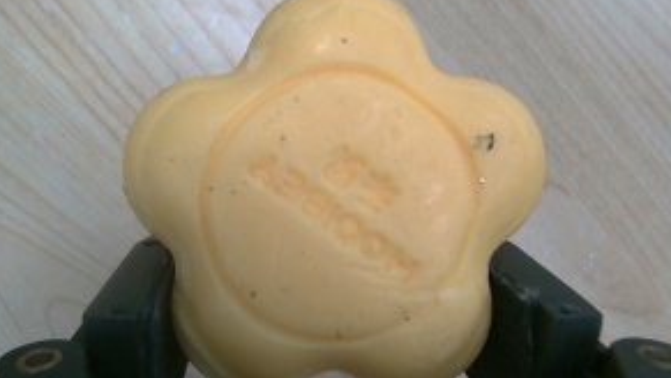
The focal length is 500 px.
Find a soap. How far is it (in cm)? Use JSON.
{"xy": [335, 167], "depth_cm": 6.7}
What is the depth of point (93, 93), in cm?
13.7
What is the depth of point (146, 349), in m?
0.069
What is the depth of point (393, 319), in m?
0.071
